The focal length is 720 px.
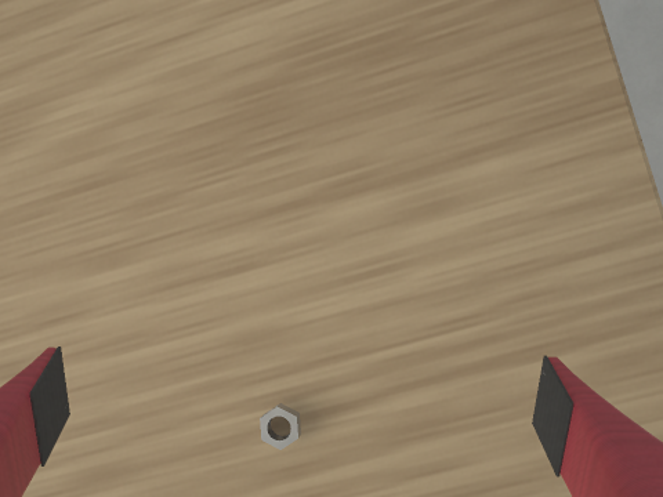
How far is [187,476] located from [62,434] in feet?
0.162

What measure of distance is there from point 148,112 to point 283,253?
0.072 m

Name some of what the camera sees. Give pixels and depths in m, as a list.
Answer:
- nut [275,438]: 0.247 m

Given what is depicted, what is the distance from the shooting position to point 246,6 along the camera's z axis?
0.840ft

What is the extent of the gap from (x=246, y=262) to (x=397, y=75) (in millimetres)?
84

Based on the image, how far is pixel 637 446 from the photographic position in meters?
0.120

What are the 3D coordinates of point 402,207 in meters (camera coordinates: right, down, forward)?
(0.024, -0.014, 0.249)

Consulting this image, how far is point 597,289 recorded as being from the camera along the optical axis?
24.2cm

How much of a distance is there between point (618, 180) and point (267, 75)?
124 millimetres

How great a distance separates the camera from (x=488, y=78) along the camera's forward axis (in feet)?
0.810

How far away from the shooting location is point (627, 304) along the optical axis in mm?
241

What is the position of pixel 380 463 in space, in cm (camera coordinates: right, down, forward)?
(1.7, 7.4, 24.8)

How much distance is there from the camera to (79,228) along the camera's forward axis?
0.856 ft

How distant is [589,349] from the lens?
0.793 ft

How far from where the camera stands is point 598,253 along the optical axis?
242mm
